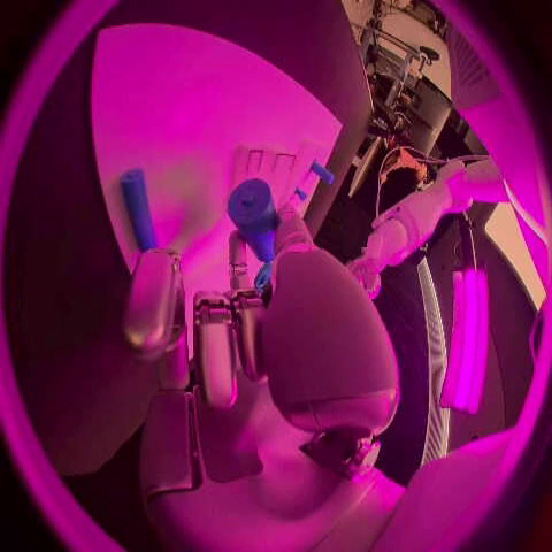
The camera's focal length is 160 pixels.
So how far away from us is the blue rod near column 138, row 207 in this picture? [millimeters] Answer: Roughly 67 mm.
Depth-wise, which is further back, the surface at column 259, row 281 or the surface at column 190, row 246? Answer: The surface at column 259, row 281 is deeper.
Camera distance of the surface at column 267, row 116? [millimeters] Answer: Its depth is about 121 mm.
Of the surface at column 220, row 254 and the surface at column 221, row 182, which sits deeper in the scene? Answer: Farther: the surface at column 220, row 254
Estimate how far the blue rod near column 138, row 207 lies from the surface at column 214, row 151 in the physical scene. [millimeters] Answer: About 69 mm, straight-line.
